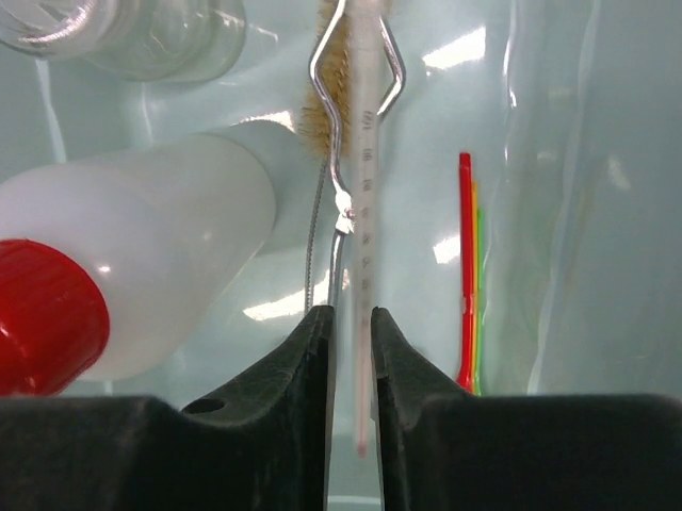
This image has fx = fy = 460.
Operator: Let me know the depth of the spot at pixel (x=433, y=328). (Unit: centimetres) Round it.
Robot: It's roughly 22 cm from the lens.
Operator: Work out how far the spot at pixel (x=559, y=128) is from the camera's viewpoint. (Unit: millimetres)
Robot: 182 mm or so.
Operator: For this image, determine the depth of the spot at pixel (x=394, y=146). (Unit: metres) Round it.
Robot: I'd estimate 0.19 m.
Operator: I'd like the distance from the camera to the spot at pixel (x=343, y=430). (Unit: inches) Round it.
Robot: Estimated at 10 in.
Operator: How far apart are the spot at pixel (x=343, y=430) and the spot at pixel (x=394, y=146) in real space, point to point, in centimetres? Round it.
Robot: They're about 15 cm apart.
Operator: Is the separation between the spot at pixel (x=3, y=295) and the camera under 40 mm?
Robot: no
